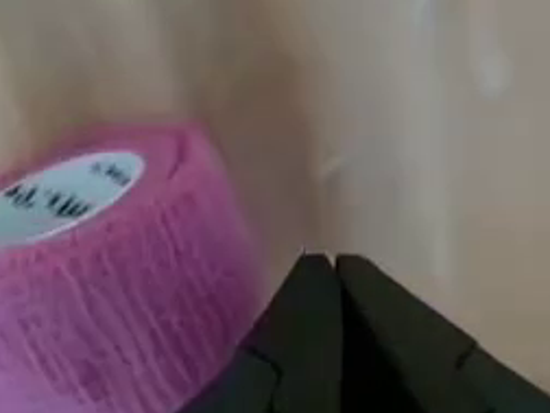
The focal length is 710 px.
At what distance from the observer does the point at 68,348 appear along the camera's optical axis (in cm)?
11.1

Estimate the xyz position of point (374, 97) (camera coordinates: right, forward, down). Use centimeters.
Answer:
(1.9, 13.3, -2.1)

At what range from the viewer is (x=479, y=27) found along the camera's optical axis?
128 millimetres

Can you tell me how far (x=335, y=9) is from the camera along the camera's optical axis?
12.4 centimetres

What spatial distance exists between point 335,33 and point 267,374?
2.95 inches

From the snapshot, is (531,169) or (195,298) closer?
(195,298)

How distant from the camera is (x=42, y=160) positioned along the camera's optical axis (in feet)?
0.43

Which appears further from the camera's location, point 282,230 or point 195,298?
point 282,230

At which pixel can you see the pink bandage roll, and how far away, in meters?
(86, 278), 0.106 meters

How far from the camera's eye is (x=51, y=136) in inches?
5.18

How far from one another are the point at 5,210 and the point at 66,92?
0.078ft

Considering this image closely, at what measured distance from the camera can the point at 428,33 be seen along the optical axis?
0.419ft

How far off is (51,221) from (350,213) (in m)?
0.06

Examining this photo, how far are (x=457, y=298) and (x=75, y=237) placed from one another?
0.09 meters

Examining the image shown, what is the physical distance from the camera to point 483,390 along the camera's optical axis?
66mm

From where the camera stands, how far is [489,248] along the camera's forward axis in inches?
6.04

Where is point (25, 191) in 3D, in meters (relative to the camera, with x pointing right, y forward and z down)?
(-0.044, 0.124, -0.003)

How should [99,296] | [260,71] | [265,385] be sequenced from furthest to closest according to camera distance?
1. [260,71]
2. [99,296]
3. [265,385]
